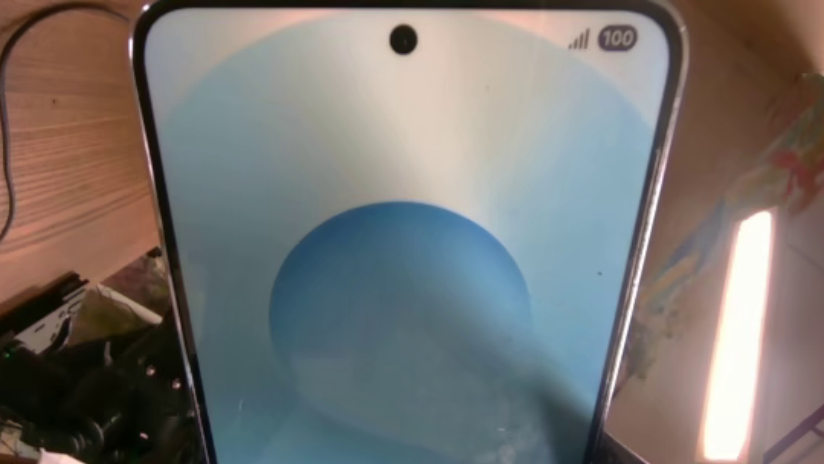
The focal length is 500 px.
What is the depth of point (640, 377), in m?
2.654
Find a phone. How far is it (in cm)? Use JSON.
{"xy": [408, 145], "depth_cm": 6.5}
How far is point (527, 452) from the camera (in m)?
0.084
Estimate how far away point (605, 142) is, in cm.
6.3
